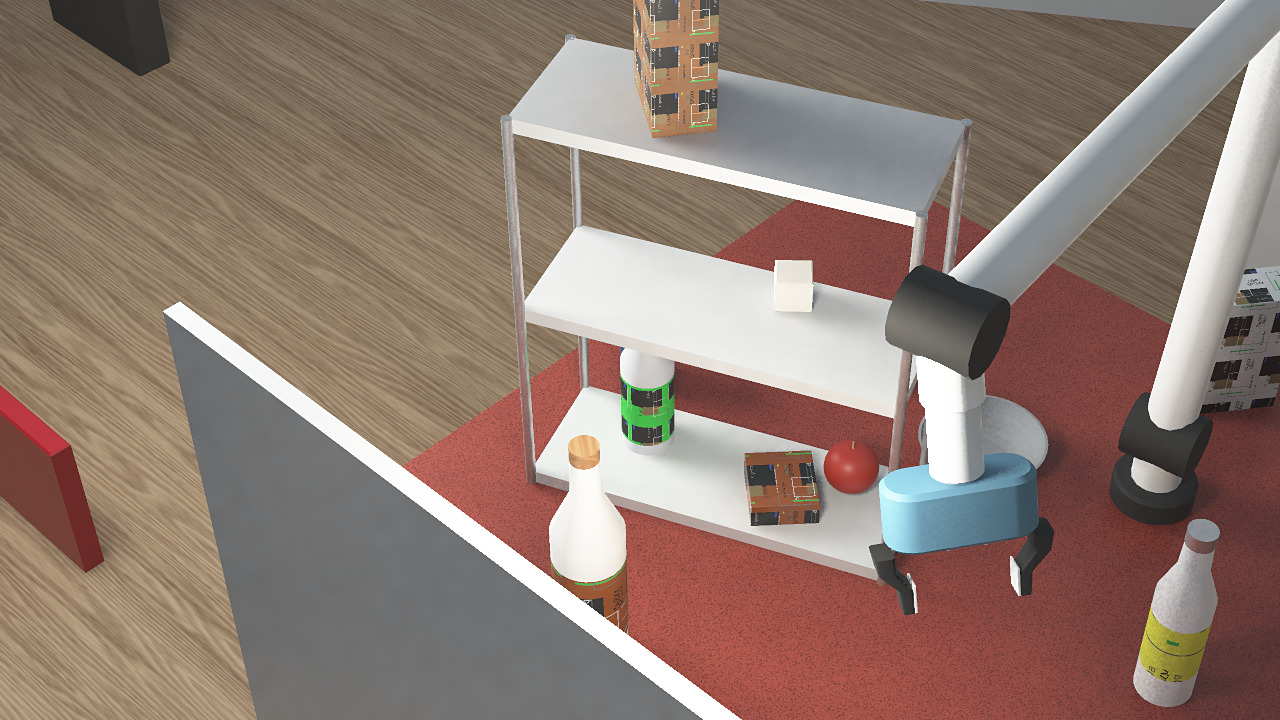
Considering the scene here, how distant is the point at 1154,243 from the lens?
4.03 metres

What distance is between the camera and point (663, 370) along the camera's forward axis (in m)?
2.16

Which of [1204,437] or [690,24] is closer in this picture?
[690,24]

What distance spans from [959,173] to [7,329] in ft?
8.23

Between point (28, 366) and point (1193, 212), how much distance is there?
240.3 cm

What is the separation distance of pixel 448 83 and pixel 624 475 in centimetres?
244.8

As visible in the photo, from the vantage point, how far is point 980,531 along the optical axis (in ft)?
5.41

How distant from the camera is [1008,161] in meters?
4.25

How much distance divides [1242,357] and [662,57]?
85.3 centimetres

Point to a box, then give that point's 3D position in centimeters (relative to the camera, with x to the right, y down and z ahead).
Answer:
(781, 488), at (15.7, 14.2, 215.1)

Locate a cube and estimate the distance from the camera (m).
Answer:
[793, 285], 2.022 m

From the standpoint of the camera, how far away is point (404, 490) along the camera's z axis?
1.69 metres

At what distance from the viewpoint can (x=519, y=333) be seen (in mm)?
2073

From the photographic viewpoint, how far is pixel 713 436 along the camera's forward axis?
2258 mm

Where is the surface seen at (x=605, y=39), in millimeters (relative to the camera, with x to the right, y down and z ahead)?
(-82, -764, 4627)

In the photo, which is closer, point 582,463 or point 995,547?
point 582,463

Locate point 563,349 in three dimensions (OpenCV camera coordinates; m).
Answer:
(-0.150, -0.021, 3.801)

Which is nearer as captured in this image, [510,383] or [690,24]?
[690,24]

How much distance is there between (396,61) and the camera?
4.57 meters
